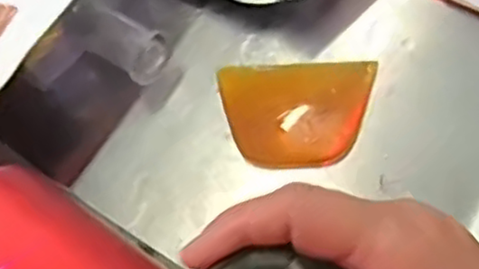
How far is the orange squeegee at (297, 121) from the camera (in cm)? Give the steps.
Edge pixels: (216, 83), (376, 76)
Real size ≈ 8.6 cm
Size in the image = √((376 − 216)² + (83 − 76)²) = 160 px
Focal length ≈ 700 px
Distance = focal length × real size ÷ size in the image = 700 × 8.6 ÷ 160 = 37.6 cm
